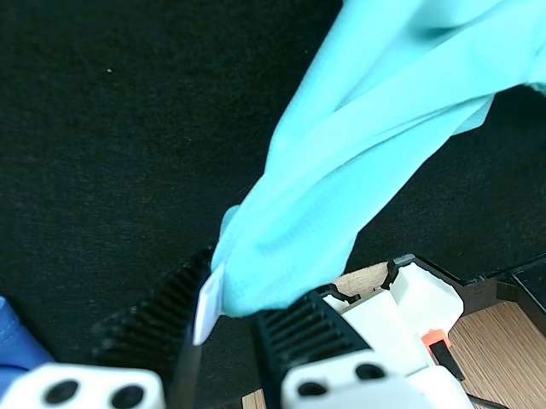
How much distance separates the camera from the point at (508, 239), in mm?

around 227 mm

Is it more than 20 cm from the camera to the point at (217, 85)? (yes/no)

no

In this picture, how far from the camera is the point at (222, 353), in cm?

around 27.6 cm

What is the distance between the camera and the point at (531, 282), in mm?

around 246 mm

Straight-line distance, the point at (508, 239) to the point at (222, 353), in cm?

around 19.9 cm

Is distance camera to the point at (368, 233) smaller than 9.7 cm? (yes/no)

no

